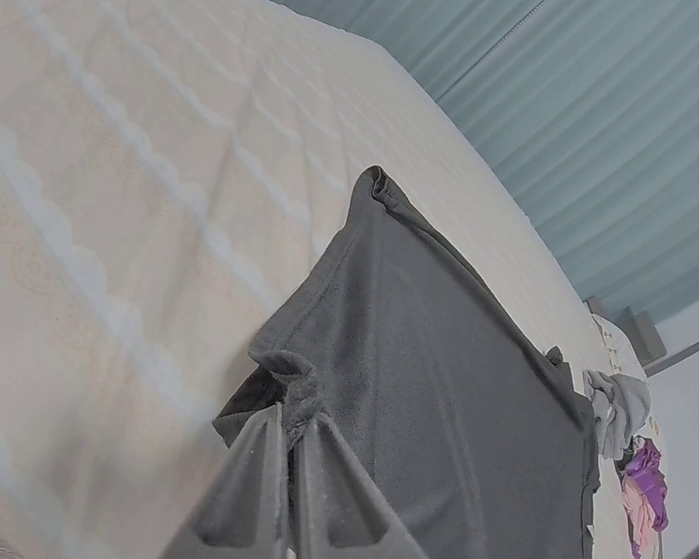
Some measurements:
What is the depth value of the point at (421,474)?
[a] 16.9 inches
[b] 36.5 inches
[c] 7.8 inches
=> c
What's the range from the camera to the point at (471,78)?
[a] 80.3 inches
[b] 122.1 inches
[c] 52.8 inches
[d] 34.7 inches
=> c
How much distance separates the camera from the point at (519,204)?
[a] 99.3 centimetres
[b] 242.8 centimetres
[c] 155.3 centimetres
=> c
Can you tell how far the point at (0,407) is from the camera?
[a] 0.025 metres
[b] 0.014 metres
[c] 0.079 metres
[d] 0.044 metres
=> c
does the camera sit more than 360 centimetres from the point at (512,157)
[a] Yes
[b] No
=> b
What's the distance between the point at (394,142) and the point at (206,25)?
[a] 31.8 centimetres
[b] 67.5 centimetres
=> a
